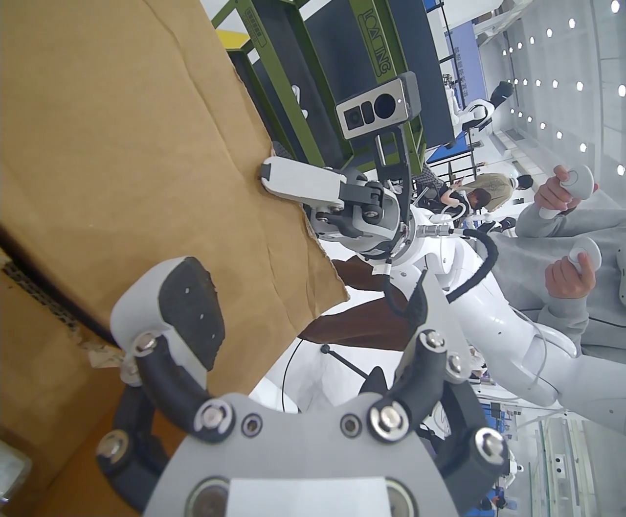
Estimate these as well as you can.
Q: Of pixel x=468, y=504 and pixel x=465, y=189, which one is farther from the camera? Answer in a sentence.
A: When pixel x=465, y=189 and pixel x=468, y=504 are compared by camera distance, the farther is pixel x=465, y=189.
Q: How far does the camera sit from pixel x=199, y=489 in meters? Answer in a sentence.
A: Judging by eye, pixel x=199, y=489 is 0.048 m from the camera.
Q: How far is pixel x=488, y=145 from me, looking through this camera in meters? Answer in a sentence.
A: Measured from the camera, pixel x=488, y=145 is 4.864 m away.
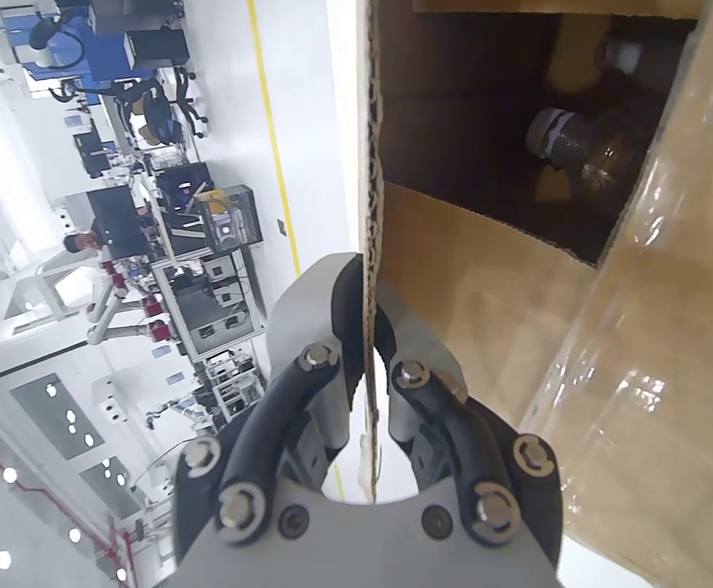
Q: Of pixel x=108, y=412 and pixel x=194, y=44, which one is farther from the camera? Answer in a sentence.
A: When pixel x=194, y=44 and pixel x=108, y=412 are compared by camera distance, the farther is pixel x=108, y=412.
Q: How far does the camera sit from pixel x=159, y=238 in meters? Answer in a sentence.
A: Judging by eye, pixel x=159, y=238 is 3.011 m from the camera.
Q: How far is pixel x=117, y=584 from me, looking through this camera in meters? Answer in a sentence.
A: Measured from the camera, pixel x=117, y=584 is 5.447 m away.
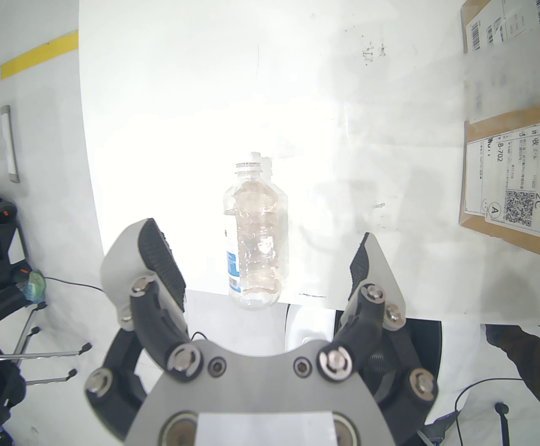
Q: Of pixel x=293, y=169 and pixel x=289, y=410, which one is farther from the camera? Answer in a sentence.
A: When pixel x=289, y=410 and pixel x=293, y=169 are compared by camera distance, the farther is pixel x=293, y=169.
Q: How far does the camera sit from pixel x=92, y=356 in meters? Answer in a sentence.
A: Judging by eye, pixel x=92, y=356 is 1.405 m from the camera.
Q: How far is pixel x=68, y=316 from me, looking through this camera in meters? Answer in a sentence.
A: Measured from the camera, pixel x=68, y=316 is 1.358 m away.
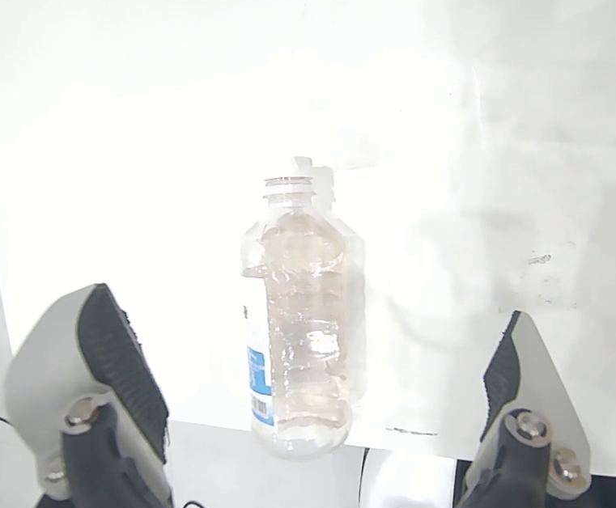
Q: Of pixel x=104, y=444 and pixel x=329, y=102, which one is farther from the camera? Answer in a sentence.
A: When pixel x=329, y=102 and pixel x=104, y=444 are compared by camera distance, the farther is pixel x=329, y=102.
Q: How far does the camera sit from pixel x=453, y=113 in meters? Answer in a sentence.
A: Judging by eye, pixel x=453, y=113 is 0.239 m from the camera.
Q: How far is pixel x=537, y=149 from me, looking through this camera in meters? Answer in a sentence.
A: Measured from the camera, pixel x=537, y=149 is 0.230 m away.
